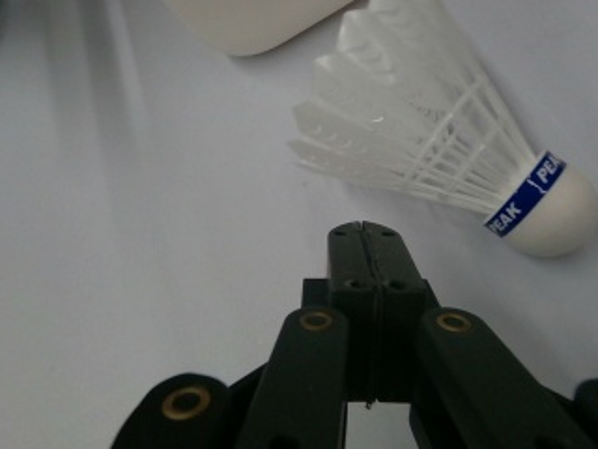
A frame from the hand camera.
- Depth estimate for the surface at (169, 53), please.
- Approx. 211 millimeters
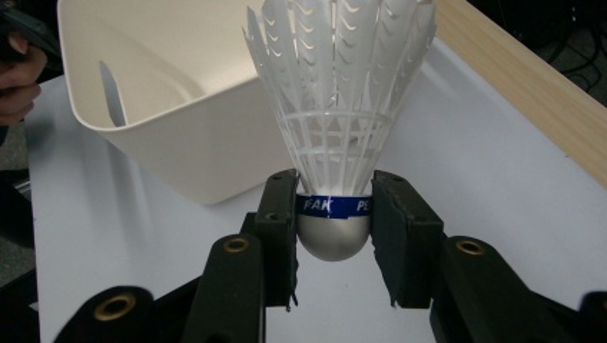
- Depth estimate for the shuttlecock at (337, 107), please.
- Approx. 83 millimeters
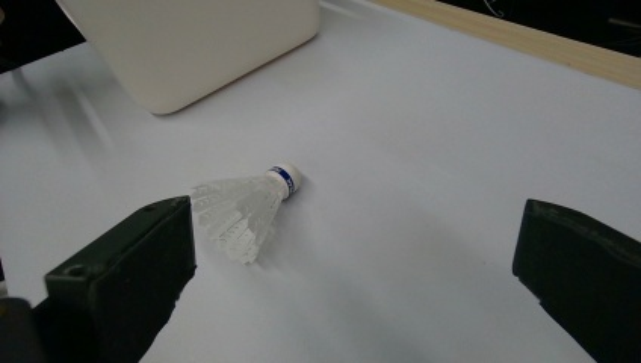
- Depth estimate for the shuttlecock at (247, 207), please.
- Approx. 204 millimeters
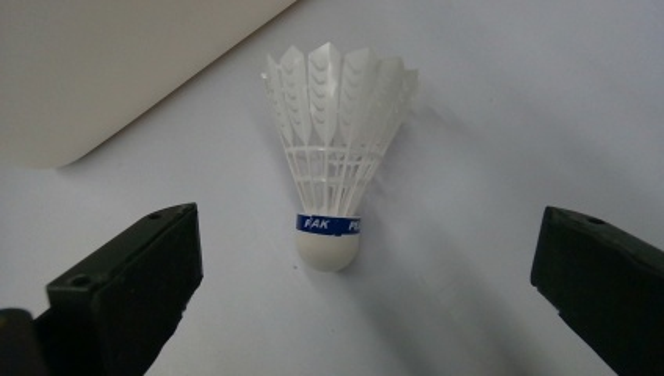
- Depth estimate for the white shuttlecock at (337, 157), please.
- Approx. 135 millimeters
